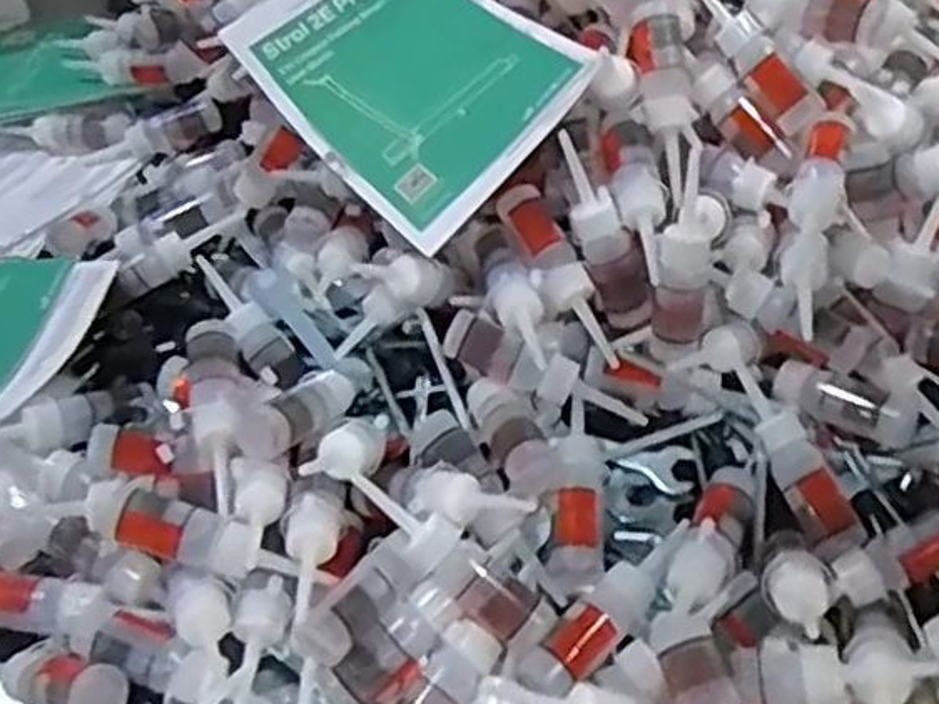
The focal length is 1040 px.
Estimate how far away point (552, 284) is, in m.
0.541
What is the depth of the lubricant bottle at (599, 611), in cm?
47.1
